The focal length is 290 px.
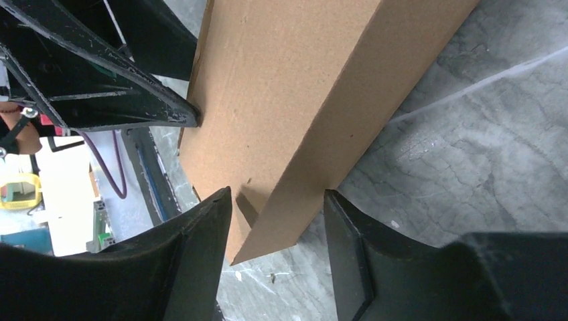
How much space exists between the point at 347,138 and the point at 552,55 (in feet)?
0.242

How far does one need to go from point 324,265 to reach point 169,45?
174 millimetres

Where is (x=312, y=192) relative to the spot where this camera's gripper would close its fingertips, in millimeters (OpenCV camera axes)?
(18, -1, 3)

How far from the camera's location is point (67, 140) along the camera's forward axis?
1681mm

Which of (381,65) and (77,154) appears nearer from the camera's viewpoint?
(381,65)

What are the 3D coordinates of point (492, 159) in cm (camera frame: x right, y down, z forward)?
(7.8, 0.0, 11.0)

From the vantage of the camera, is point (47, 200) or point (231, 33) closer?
point (231, 33)

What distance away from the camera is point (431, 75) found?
0.122 m

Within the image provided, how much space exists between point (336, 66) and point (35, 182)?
11.394ft

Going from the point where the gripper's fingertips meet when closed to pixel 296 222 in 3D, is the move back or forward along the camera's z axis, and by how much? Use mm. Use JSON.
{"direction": "forward", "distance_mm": 20}

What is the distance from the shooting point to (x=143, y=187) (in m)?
0.470

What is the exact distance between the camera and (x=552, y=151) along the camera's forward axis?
0.097 metres

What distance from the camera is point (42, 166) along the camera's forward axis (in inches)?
101.18

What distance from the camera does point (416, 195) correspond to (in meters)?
0.134

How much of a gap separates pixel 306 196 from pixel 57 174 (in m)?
3.233

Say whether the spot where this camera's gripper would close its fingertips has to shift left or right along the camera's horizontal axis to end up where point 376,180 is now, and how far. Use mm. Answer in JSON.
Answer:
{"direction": "right", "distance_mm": 50}

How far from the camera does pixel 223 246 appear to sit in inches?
5.11

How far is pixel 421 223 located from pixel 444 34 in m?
0.081

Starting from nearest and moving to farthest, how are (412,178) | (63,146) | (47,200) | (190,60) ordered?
(412,178)
(190,60)
(63,146)
(47,200)

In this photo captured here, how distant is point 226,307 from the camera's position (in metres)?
0.304

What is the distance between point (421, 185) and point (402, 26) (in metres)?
0.071

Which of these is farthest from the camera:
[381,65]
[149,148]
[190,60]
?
[149,148]

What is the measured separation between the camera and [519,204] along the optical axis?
0.105m

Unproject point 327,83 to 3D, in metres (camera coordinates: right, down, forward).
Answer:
(0.013, -0.025, 0.098)

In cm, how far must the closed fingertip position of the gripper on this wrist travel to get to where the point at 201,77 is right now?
8.2

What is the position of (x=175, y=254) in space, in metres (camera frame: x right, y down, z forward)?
(-0.030, 0.025, 0.077)

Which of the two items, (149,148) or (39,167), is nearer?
(149,148)
